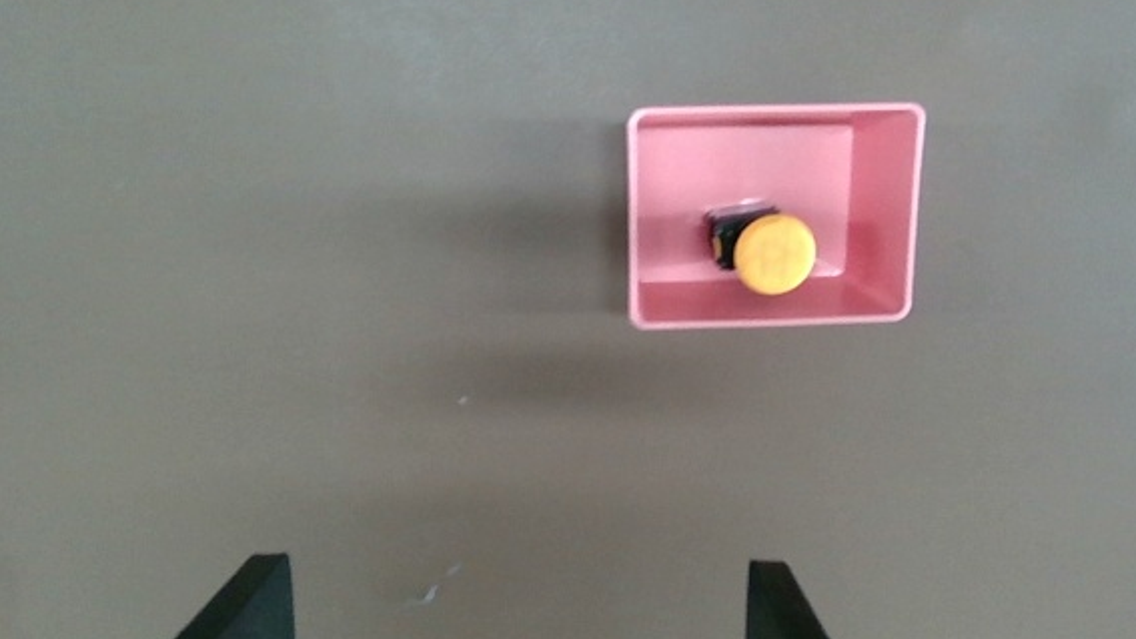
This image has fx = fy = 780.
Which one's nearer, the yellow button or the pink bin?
Between the yellow button and the pink bin, the one that comes first in depth is the yellow button.
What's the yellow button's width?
Edge to edge, the yellow button spans 0.039 m.
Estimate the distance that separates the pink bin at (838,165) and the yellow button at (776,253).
The segment joining the pink bin at (838,165) and the yellow button at (776,253) has a length of 0.106 m.
